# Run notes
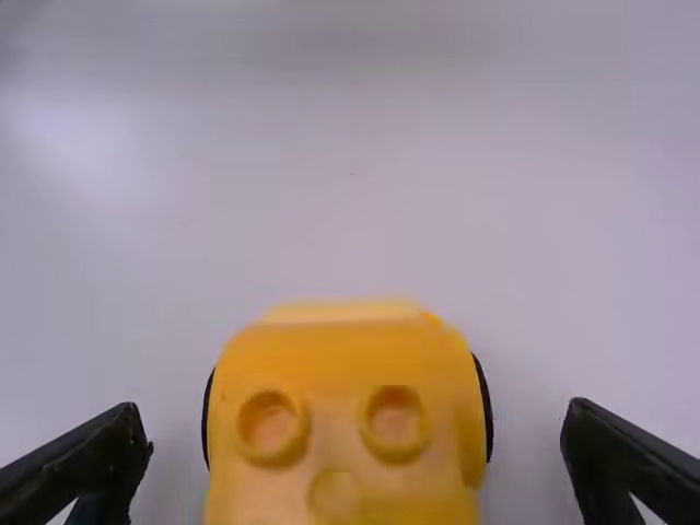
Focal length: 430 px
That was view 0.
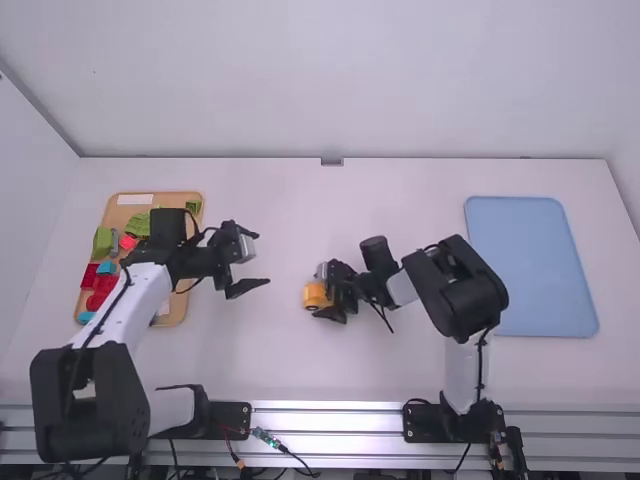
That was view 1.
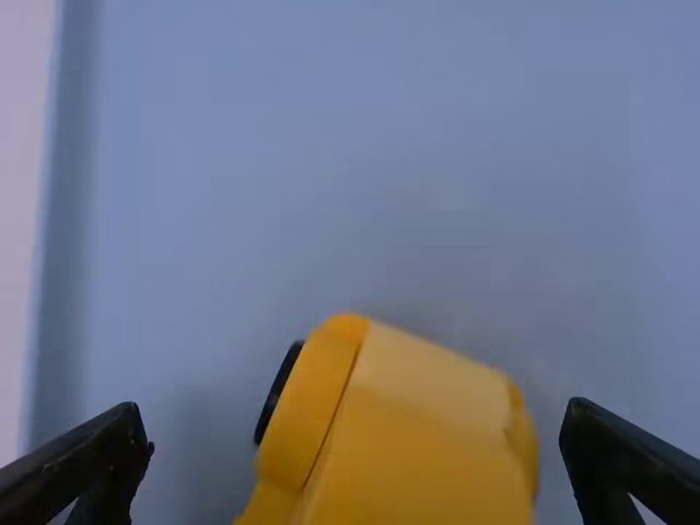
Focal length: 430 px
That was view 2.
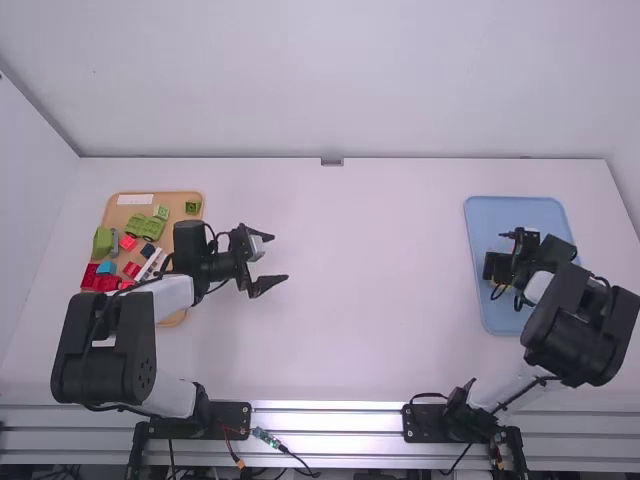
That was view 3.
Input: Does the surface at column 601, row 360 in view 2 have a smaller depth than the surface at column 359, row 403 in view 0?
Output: nope
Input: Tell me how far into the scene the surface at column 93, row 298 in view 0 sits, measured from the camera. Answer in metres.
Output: ~0.144 m
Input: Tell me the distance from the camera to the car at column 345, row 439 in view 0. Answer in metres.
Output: ~0.075 m
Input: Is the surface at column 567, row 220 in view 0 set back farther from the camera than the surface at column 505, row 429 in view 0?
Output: yep
